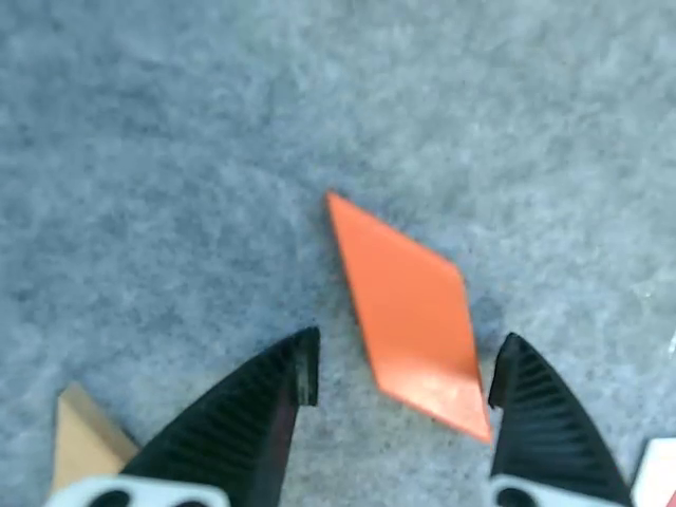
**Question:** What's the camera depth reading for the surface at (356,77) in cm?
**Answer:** It's about 10.3 cm away.

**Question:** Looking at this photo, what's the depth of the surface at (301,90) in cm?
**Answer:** Around 10.1 cm.

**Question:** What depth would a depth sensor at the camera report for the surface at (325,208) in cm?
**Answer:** About 10.8 cm.

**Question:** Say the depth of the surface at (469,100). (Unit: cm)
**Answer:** 10.8 cm.

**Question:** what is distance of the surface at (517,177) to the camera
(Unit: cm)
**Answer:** Looks like 11.4 cm.

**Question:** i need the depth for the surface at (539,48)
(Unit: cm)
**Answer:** Maybe 10.7 cm.

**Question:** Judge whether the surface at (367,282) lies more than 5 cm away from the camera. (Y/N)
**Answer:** Y

